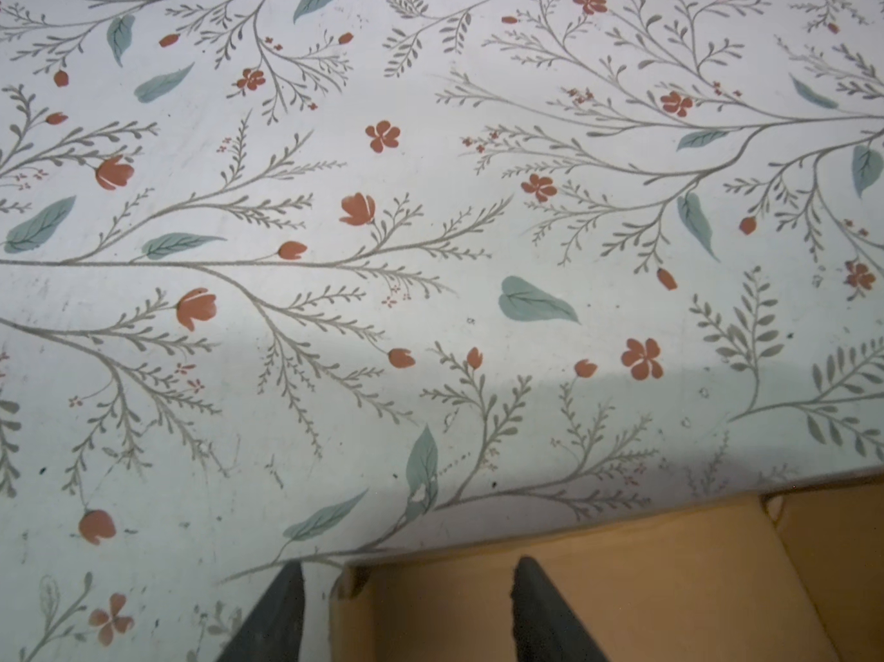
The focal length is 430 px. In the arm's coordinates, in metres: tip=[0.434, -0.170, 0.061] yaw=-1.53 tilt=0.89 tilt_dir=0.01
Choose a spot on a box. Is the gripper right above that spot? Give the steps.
Box: pixel (821, 601)
Going straight down, the gripper lands at: (397, 575)
Offset right in the picture ~ 0.132 m
Offset up in the picture ~ -0.008 m
Picture right, in the arm's axes = (cos(yaw), sin(yaw)) = (cos(-1.53), sin(-1.53)) = (0.041, -0.999)
Picture up, in the arm's axes = (-sin(yaw), cos(yaw)) = (0.999, 0.041)
Move = offset right * picture right + offset up * picture up = 0.132 * (0.041, -0.999) + (-0.008) * (0.999, 0.041) = (-0.003, -0.132) m
Target = tip + move = (0.434, -0.170) + (-0.003, -0.132) = (0.431, -0.302) m
Length of the move = sqrt((-0.003)**2 + (-0.132)**2) = 0.132 m
Lined up (within 0.02 m)? 0.132 >= 0.02, so no
